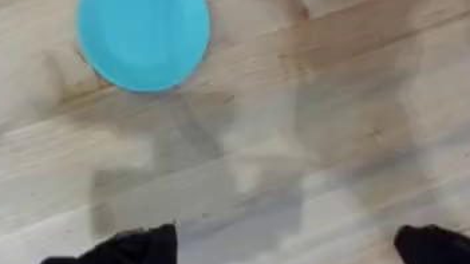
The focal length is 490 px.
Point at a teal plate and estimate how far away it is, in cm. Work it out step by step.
Position in the image: (142, 23)
Endpoints: (76, 24), (209, 24)
Apparent size = 209 - 76 = 133 px
Actual size: about 11.5 cm
Distance from the camera = focal length * actual size / apparent size = 490 * 11.5 / 133 = 42.4 cm
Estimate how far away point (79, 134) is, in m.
0.437
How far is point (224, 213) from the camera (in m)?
0.461
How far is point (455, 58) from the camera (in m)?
0.470
